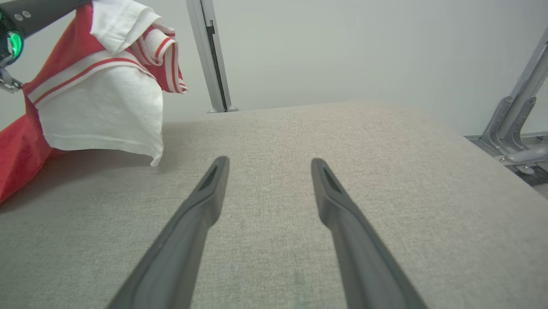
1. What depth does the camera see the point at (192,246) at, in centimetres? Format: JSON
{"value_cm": 6.5}
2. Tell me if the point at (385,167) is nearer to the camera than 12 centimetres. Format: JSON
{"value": false}
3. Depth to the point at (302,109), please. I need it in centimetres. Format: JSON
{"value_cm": 41.7}
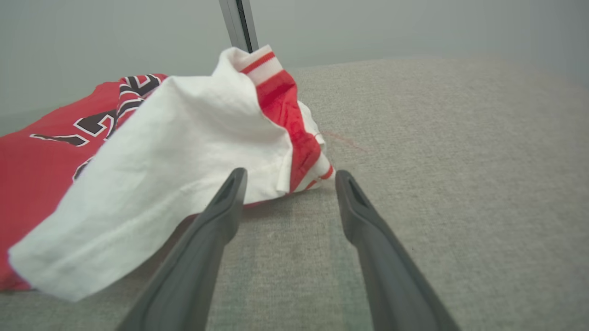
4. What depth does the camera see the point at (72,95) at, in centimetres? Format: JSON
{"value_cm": 64.7}
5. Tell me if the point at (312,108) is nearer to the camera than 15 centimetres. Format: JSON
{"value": false}
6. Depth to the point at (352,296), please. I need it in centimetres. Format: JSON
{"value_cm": 10.4}
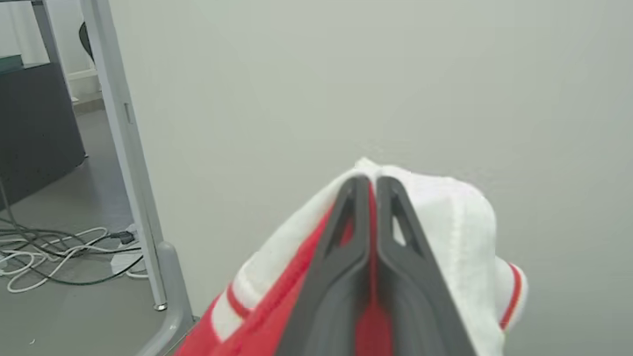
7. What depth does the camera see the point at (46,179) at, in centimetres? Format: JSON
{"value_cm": 189.0}
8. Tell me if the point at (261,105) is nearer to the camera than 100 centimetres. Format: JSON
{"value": true}
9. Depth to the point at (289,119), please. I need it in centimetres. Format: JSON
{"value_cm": 65.1}
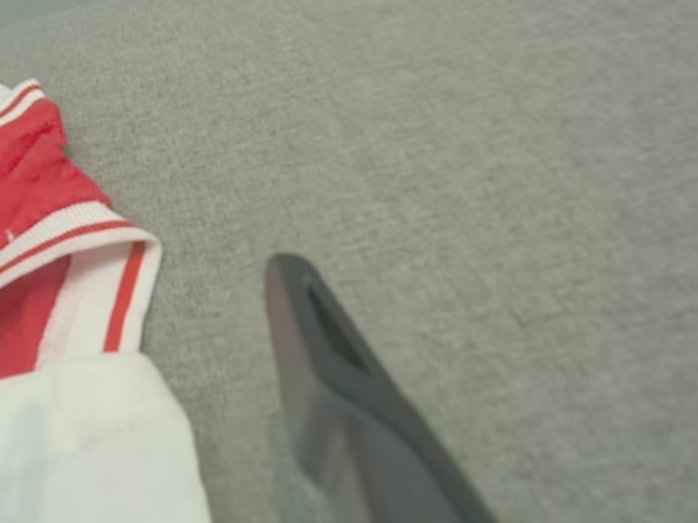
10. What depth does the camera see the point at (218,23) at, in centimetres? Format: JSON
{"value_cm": 24.8}
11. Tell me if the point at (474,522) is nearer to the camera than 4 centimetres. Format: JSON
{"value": false}
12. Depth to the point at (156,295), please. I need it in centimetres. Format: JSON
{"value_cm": 15.0}
